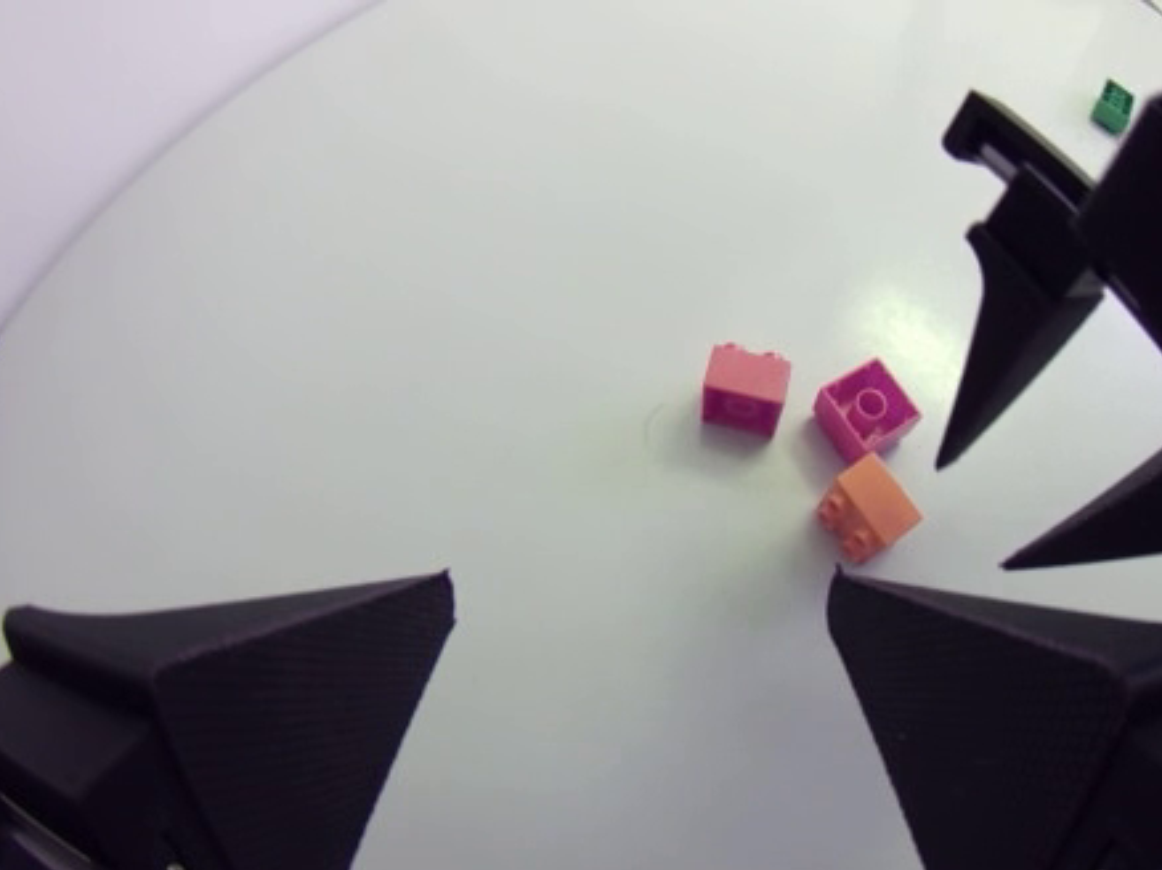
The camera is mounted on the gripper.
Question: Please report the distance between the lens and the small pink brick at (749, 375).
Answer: 22.5 centimetres from the camera.

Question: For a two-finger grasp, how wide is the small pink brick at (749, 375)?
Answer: 3.0 centimetres or so.

